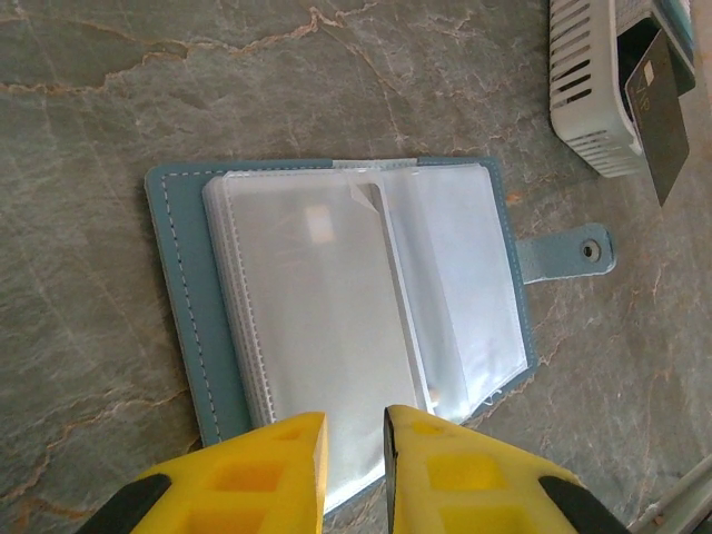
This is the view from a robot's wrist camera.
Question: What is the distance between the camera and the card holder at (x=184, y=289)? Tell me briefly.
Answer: I'd say 10.6cm.

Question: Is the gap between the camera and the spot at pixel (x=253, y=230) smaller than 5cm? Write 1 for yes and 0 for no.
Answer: 0

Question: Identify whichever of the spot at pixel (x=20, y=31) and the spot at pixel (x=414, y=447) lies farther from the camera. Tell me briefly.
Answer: It would be the spot at pixel (x=20, y=31).

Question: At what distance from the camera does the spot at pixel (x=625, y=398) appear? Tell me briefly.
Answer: Roughly 28.2cm from the viewpoint.

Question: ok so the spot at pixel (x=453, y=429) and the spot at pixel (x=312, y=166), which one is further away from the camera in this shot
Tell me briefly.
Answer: My answer is the spot at pixel (x=312, y=166).

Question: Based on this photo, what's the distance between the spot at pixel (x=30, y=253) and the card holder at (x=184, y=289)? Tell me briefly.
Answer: Roughly 3.2cm in a straight line.

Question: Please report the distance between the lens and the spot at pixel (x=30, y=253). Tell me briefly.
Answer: Roughly 9.3cm.

